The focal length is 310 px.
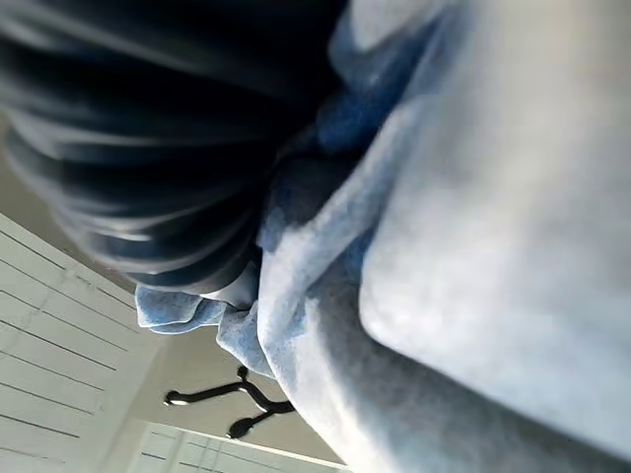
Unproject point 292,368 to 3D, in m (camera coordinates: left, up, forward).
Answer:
(0.002, -0.033, 0.088)

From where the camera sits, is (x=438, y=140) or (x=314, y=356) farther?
(x=314, y=356)

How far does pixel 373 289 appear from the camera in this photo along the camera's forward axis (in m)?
0.071

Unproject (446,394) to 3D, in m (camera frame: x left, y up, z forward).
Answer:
(-0.028, -0.028, 0.060)

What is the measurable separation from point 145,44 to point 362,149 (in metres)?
0.045

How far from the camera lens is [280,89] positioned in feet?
0.192

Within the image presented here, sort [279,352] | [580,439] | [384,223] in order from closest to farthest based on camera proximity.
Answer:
[580,439] → [384,223] → [279,352]

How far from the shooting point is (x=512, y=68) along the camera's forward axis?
1.90 inches

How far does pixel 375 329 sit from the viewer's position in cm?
7.2

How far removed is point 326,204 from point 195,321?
8.5cm

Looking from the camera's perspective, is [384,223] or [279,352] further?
[279,352]

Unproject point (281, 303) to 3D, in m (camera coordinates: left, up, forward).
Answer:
(0.005, -0.014, 0.082)

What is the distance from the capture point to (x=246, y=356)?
116mm

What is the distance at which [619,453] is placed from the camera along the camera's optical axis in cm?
4.2

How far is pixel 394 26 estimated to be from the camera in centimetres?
5.2

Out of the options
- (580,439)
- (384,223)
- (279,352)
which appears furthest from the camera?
(279,352)

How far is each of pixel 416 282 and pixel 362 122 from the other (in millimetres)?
35

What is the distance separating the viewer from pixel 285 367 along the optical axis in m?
0.090

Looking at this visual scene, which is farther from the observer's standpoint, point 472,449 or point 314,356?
point 314,356

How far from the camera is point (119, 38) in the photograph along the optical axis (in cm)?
4.5

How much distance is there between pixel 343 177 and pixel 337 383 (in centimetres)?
4.7

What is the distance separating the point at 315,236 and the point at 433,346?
33mm
